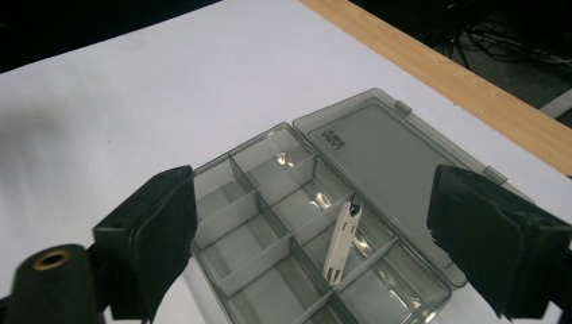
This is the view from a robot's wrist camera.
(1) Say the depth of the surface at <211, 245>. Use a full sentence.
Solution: Measured from the camera, the surface at <211, 245> is 257 mm away.
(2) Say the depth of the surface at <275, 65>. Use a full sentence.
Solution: Measured from the camera, the surface at <275, 65> is 405 mm away.
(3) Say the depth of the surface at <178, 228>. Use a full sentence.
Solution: Measured from the camera, the surface at <178, 228> is 79 mm away.
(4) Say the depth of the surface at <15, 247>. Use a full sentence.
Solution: Measured from the camera, the surface at <15, 247> is 261 mm away.
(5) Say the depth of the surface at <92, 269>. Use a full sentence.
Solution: Measured from the camera, the surface at <92, 269> is 61 mm away.
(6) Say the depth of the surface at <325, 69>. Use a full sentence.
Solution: Measured from the camera, the surface at <325, 69> is 397 mm away.
